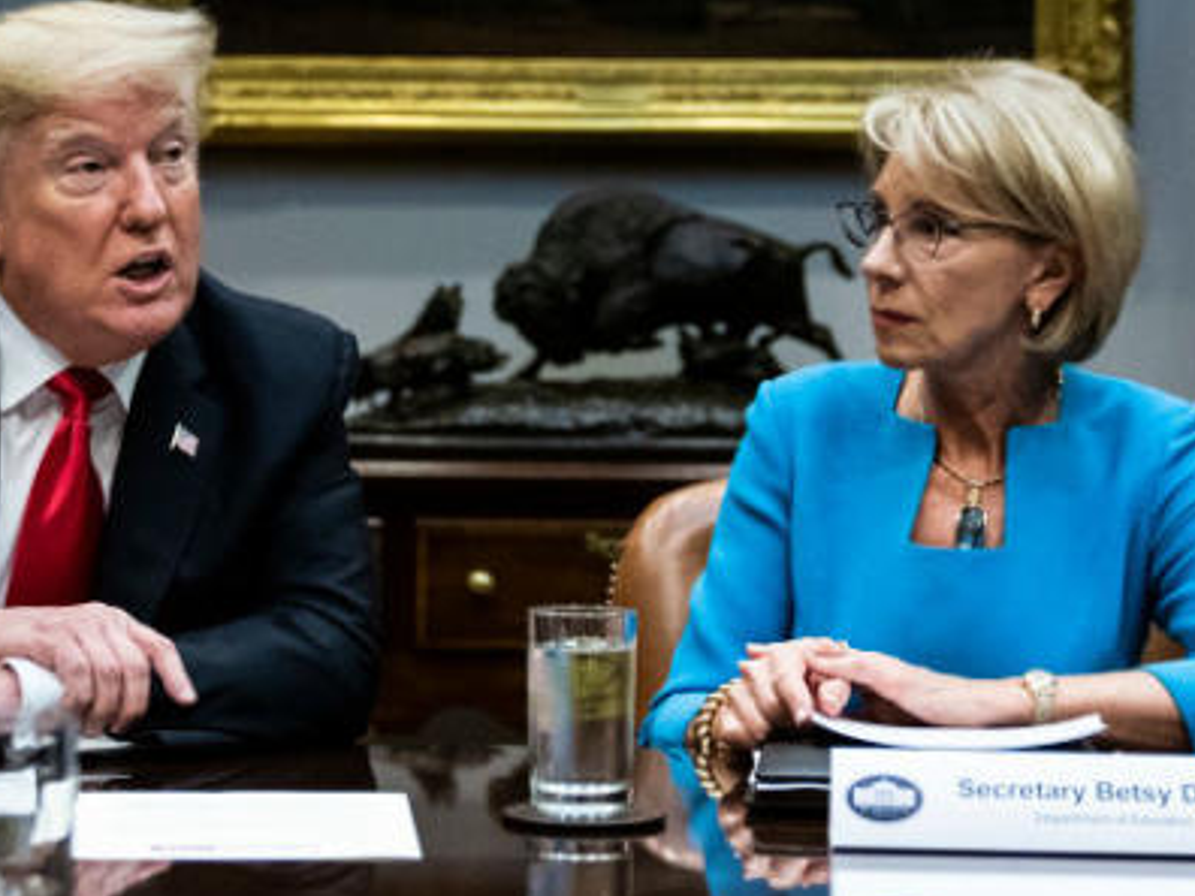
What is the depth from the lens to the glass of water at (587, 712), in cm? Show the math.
Edges: (582, 604), (580, 822)
Real span across the view ≈ 17.5 cm
Apparent span = √((582 − 580)² + (822 − 604)²) = 218 px
Focal length ≈ 2750 px
Depth = focal length × real span / apparent span = 2750 × 17.5 / 218 = 220.8 cm
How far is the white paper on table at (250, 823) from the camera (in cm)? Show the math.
Edges: (75, 827), (416, 827)
Real span across the view ≈ 26.4 cm
Apparent span = 416 − 75 = 341 px
Depth = focal length × real span / apparent span = 2750 × 26.4 / 341 = 212.9 cm
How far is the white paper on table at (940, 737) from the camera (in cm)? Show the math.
Edges: (818, 730), (1106, 730)
Real span across the view ≈ 24.2 cm
Apparent span = 1106 − 818 = 288 px
Depth = focal length × real span / apparent span = 2750 × 24.2 / 288 = 231.1 cm
